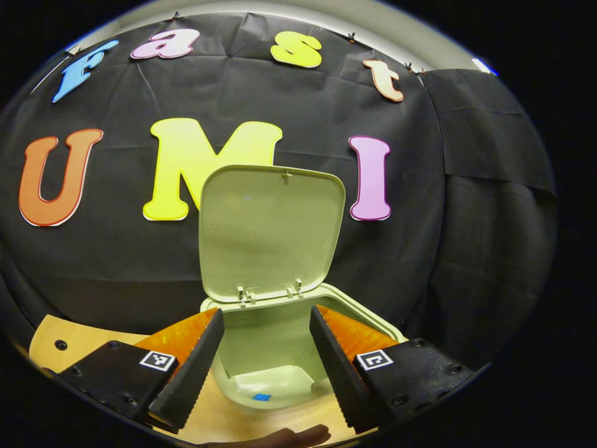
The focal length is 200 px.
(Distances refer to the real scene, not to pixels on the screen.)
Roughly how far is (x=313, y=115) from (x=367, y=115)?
0.176 m

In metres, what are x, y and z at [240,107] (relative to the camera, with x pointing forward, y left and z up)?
(0.380, 0.124, 0.314)

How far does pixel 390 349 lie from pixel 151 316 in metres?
0.517

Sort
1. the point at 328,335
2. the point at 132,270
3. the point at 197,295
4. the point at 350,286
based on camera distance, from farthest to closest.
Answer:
the point at 350,286
the point at 197,295
the point at 132,270
the point at 328,335

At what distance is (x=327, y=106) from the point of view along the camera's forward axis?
451 mm

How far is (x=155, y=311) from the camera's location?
1.128 feet

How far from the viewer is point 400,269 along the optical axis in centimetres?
53.8

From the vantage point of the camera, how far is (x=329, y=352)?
0.281 feet

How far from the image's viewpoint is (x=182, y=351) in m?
0.065

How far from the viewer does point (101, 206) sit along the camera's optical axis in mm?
267

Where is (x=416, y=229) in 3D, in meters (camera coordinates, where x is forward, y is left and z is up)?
(0.544, -0.370, -0.019)

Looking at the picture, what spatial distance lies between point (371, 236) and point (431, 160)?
15.12 inches

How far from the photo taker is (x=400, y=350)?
0.212 ft

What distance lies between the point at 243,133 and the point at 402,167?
461mm

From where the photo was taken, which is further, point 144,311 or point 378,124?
point 378,124

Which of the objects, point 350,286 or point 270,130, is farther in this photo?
point 350,286

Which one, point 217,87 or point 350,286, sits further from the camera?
point 350,286

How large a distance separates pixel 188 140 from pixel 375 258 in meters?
0.579

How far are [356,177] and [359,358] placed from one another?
0.506m

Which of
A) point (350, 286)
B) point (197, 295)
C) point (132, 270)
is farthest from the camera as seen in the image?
point (350, 286)

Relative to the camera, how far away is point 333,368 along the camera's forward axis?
7.5 cm

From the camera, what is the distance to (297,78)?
42.0 cm

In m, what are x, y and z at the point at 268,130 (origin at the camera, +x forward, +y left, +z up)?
(0.414, 0.062, 0.247)
